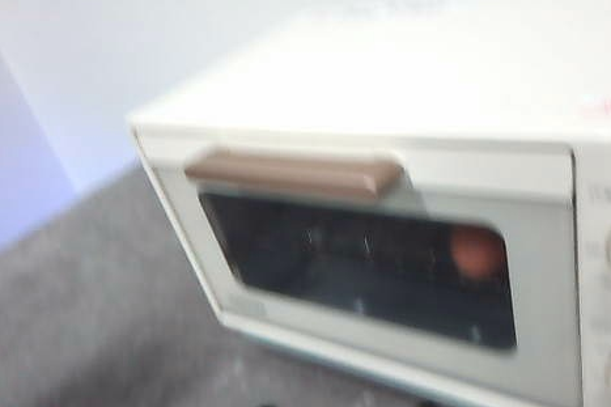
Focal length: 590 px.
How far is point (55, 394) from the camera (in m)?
0.52
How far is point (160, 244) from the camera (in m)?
0.70
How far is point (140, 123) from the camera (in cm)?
39.3
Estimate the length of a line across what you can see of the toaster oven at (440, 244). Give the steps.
Physical size ≈ 29.2 cm
Edges: (440, 0), (440, 401)
Size in pixels = 401 - 0 = 401 px
